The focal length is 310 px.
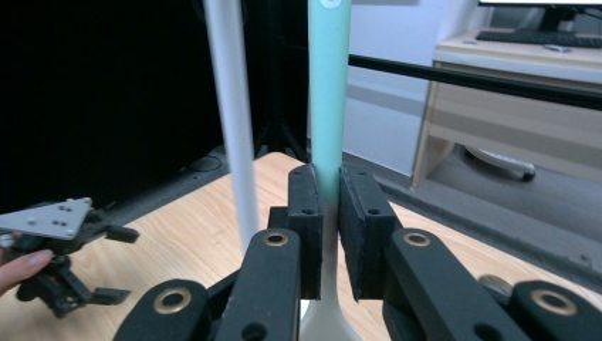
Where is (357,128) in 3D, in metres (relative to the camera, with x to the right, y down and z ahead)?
(0.315, -0.231, 1.721)

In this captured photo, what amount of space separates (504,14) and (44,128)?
2.167 meters

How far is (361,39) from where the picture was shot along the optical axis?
147.2 centimetres

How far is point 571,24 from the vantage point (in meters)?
1.290

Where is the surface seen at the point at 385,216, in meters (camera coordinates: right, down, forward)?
(0.021, 0.011, 0.075)

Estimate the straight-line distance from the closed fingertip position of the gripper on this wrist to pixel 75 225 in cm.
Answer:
35.1

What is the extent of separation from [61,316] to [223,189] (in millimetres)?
361

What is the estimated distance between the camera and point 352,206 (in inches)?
3.26

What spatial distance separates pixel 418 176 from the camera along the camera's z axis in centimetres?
161.1

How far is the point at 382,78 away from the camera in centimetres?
149.1

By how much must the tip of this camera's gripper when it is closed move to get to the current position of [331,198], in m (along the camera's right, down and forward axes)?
(0.001, 0.003, -0.009)

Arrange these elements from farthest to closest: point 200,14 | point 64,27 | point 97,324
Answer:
1. point 200,14
2. point 64,27
3. point 97,324

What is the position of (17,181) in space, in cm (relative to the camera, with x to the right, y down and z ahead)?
(-104.7, 4.1, 113.5)

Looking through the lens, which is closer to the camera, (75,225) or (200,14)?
(75,225)

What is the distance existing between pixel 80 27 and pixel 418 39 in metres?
1.306

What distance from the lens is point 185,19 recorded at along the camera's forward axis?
1.394m

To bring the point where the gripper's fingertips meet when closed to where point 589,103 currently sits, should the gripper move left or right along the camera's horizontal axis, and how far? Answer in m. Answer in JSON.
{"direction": "right", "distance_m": 0.756}

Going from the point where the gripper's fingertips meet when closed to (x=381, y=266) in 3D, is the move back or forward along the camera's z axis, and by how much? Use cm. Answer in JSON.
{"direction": "back", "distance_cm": 3.3}

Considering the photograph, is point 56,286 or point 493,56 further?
point 493,56

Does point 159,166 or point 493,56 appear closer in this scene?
point 493,56

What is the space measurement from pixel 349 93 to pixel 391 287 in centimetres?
166.4

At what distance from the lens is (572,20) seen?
1278 mm

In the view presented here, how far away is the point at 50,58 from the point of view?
107.5 centimetres

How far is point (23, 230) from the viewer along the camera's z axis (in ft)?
1.017

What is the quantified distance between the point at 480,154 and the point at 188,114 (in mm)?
1586

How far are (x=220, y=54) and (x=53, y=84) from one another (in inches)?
49.96

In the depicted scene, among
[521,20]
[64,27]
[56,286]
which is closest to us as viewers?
[56,286]
